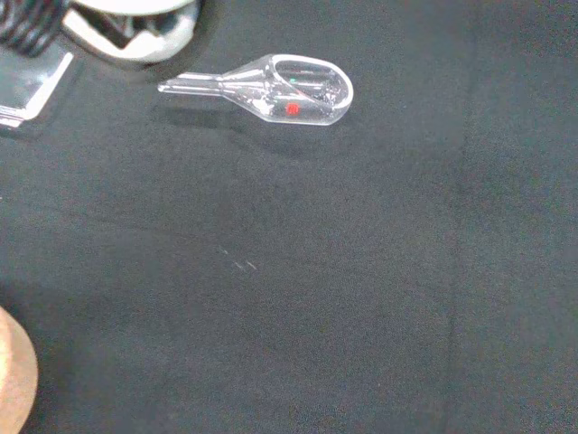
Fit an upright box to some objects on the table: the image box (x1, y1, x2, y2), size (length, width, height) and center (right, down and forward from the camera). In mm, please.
clear glass funnel: [158, 54, 353, 126]; [109, 32, 18]; [-19, -73, 314] mm

